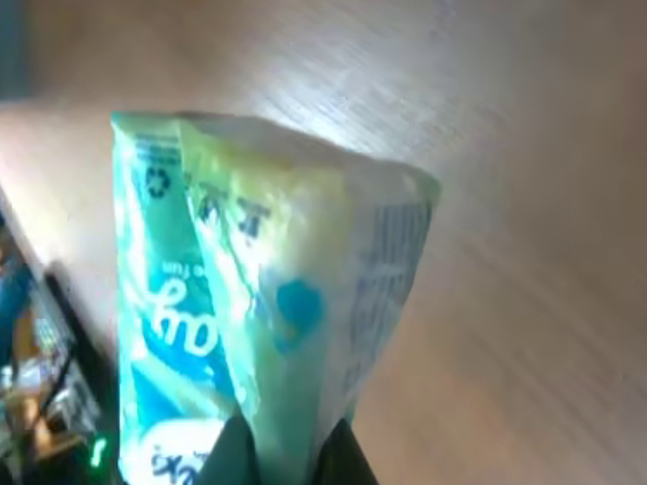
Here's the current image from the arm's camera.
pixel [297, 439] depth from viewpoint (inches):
3.1
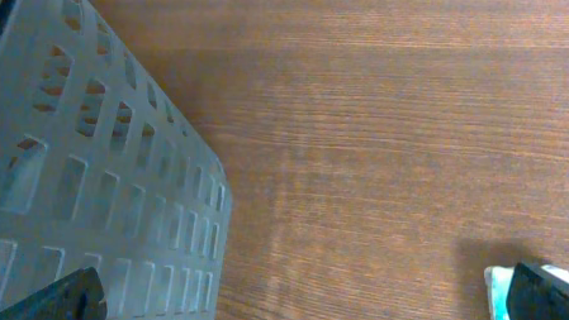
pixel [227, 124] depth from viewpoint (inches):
16.4
